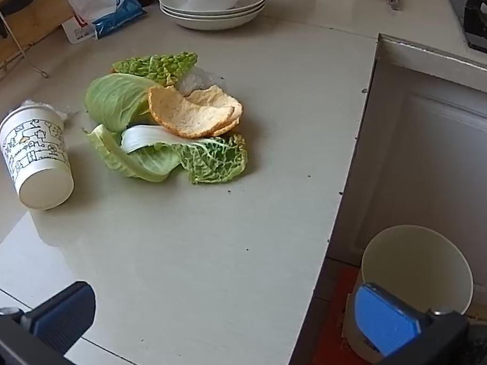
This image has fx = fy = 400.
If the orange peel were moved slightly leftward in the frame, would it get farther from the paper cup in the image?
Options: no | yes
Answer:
no
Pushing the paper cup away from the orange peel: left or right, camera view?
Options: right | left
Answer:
left
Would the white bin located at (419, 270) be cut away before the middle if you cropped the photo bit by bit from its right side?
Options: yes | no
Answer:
yes
